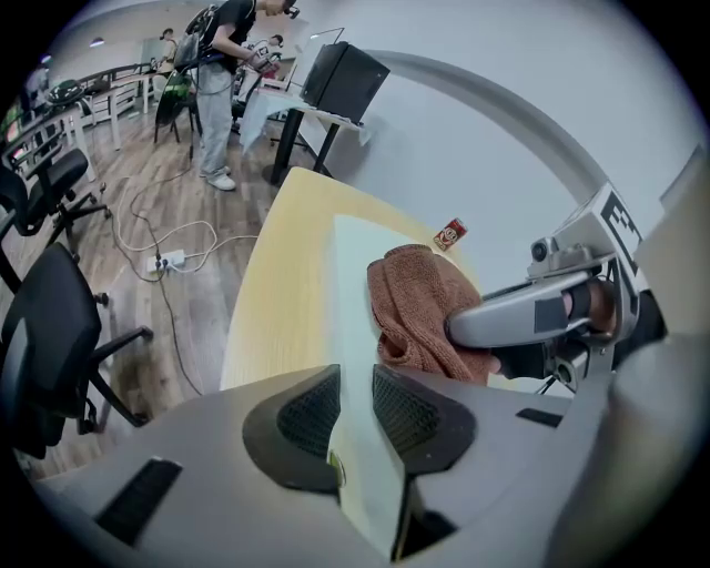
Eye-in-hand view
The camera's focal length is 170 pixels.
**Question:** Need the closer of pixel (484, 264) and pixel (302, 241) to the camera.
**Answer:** pixel (302, 241)

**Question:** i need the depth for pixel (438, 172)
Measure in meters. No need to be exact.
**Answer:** approximately 0.92 metres

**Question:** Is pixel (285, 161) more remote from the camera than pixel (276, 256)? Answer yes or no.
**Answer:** yes

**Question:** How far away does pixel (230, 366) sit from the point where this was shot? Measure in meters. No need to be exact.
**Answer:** approximately 0.10 metres

